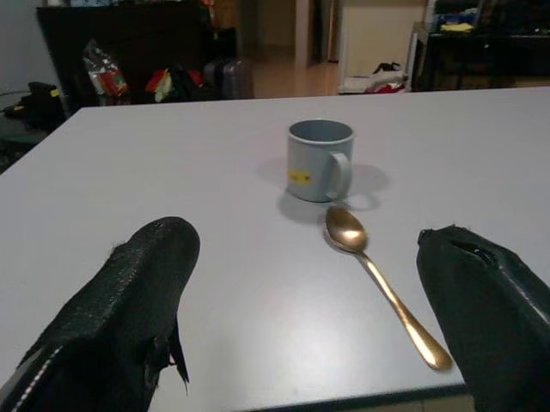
Estimate, in the real 3D scene, the distance from the spot at pixel 380,385 to the spot at pixel 313,264. (in cm) Round it. Format: JSON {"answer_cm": 12}
Depth estimate for the spot at pixel 145,361, please. (in cm) Round it. Format: JSON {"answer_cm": 7}
Check whether the distance from the camera to the spot at pixel 337,222 is below 20 centimetres. Format: JSON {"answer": false}
Which has more distance from the camera: the spot at pixel 380,385 or the spot at pixel 367,321? Format: JSON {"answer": "spot at pixel 367,321"}
How far into the scene is the spot at pixel 249,335, counting from the camera? (in cm) Round it. Format: JSON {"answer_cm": 27}
What's the range from the camera to the spot at pixel 313,264? (in cm) Round it. Format: JSON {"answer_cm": 33}
How far is the spot at pixel 145,361 located from the spot at pixel 367,321? (in cm) Round it. Format: JSON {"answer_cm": 24}
What distance is the spot at pixel 278,354 from the camera at? (in cm) Round it. Format: JSON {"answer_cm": 25}
